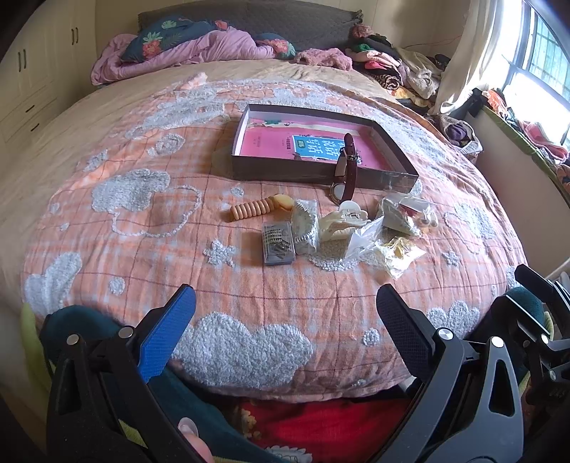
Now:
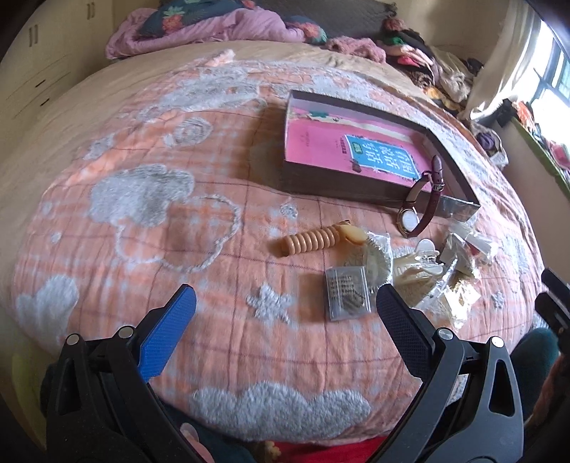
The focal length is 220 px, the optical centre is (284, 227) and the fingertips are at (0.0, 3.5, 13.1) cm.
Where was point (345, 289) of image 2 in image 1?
[274, 237]
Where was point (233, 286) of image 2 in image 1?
[194, 242]
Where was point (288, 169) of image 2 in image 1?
[236, 162]
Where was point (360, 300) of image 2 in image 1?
[286, 245]
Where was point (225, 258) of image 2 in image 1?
[189, 225]
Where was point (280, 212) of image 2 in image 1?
[230, 192]
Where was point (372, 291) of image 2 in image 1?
[298, 240]
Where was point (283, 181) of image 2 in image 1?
[235, 172]
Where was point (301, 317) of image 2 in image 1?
[243, 262]
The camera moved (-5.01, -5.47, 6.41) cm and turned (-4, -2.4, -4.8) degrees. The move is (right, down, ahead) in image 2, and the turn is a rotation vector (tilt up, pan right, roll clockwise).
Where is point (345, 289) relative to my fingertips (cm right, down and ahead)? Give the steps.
Same point in image 1: (274, 237)
Lens distortion: small
With the camera's turn undone = (274, 237) rotated by (4, 2.4, 4.8) degrees = (283, 221)
Disparity in y = 221 − 289 = -68 px
Pixels from centre = 221 − 227 = -6 px
Depth = (focal length × move down − pixels from centre × move ahead) / disparity = (220 × (-5.47) − (-6) × 6.41) / (-68) = (-1203.4 − (-38.46)) / (-68) = -1164.94 / (-68) = 17.1 cm
Right of the camera ≈ 5.0 cm
Down from the camera ≈ 5.1 cm
Offset = (right, down, depth) − fingertips = (5.0, 5.1, 17.1) − (0.0, 3.5, 13.1) = (5.0, 1.6, 4.0) cm
Would closing now pinch that exact spot? no
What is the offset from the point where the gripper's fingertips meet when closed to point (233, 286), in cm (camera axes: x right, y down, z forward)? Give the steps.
Same point in image 1: (194, 242)
Lens distortion: small
With the camera's turn undone = (194, 242) rotated by (4, 2.4, 4.8) degrees = (204, 219)
Disparity in y = 219 − 286 = -67 px
Pixels from centre = 219 − 227 = -8 px
Depth = (focal length × move down − pixels from centre × move ahead) / disparity = (220 × (-5.47) − (-8) × 6.41) / (-67) = (-1203.4 − (-51.28)) / (-67) = -1152.12 / (-67) = 17.2 cm
Right of the camera ≈ -4.2 cm
Down from the camera ≈ 4.8 cm
Offset = (right, down, depth) − fingertips = (-4.2, 4.8, 17.2) − (0.0, 3.5, 13.1) = (-4.2, 1.3, 4.1) cm
Would closing now pinch that exact spot? no
